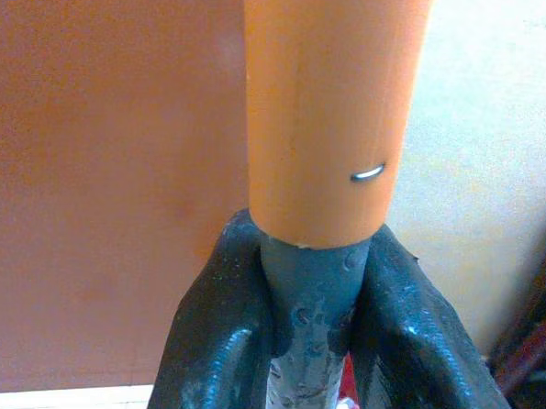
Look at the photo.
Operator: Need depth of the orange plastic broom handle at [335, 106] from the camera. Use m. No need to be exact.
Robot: Approximately 0.06 m.
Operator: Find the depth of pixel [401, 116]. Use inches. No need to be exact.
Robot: Approximately 2 in.
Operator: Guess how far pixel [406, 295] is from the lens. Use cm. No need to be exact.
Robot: Approximately 6 cm.
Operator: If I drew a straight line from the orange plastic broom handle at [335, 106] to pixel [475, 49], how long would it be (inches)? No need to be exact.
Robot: Approximately 22 in.
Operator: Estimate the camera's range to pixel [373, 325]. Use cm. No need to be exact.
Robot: Approximately 7 cm.
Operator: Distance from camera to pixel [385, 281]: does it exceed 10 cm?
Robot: Nope.
